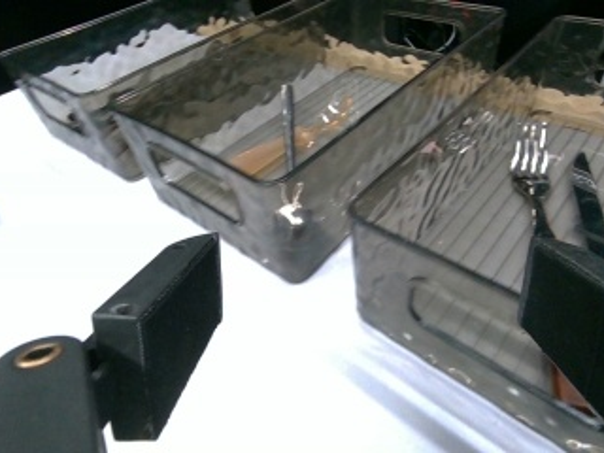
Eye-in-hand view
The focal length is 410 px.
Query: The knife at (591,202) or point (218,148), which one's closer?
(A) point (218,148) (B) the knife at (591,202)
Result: B
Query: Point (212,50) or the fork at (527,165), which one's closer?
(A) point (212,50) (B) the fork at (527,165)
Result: B
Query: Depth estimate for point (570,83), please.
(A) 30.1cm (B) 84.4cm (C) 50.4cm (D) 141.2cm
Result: A
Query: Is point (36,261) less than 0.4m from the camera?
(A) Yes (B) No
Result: A
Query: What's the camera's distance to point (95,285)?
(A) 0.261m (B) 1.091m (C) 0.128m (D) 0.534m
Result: A
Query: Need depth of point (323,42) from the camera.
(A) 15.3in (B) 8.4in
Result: A
